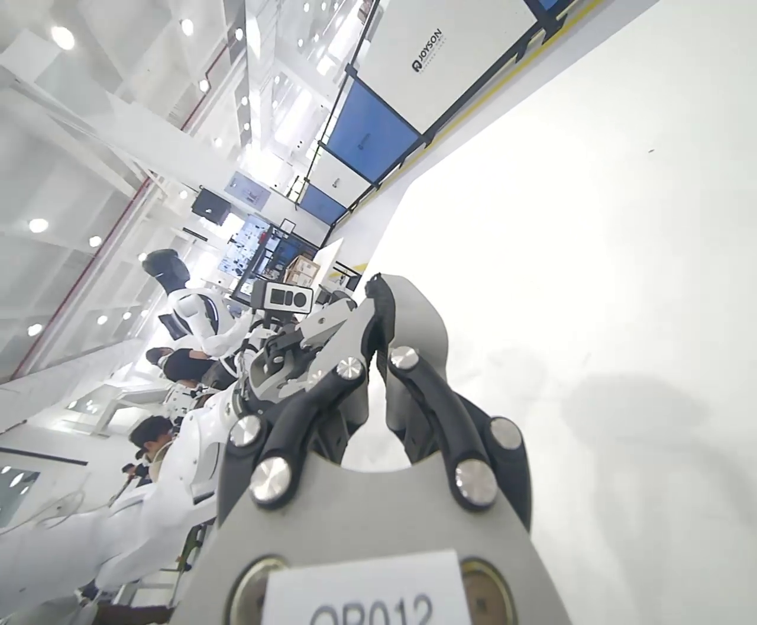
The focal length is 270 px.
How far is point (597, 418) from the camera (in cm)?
16.4
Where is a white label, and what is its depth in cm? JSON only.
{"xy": [419, 589], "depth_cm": 4.4}
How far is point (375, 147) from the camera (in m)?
3.19
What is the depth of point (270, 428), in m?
0.07
